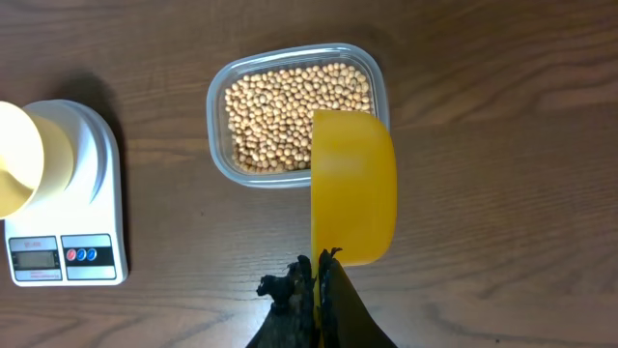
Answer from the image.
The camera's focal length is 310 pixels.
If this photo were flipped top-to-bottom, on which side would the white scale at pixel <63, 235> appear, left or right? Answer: left
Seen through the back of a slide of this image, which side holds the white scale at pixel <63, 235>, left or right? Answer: right
